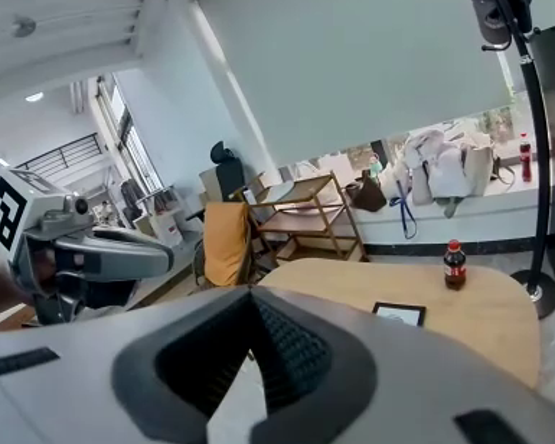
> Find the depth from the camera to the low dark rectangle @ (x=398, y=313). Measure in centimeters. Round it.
about 60 centimeters
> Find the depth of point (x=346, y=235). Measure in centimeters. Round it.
about 157 centimeters
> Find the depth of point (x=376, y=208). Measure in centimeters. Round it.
about 131 centimeters
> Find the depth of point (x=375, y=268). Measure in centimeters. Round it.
about 81 centimeters
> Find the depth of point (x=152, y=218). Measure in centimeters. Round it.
about 262 centimeters
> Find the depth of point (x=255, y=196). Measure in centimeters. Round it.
about 166 centimeters
